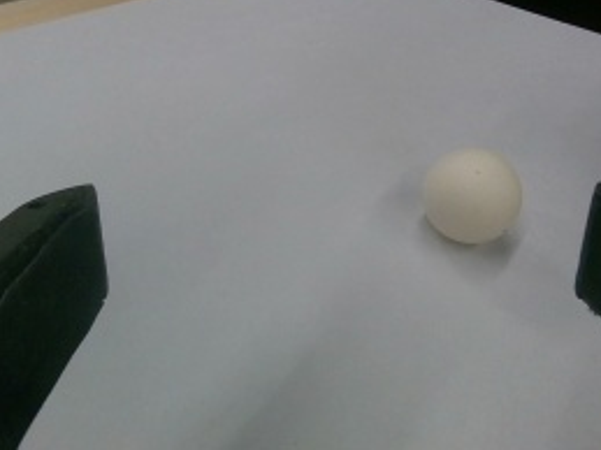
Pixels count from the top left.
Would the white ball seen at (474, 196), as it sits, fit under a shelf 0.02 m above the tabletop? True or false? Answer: false
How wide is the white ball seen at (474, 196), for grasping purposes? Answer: 0.038 m
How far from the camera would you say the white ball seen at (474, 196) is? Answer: 0.196 m
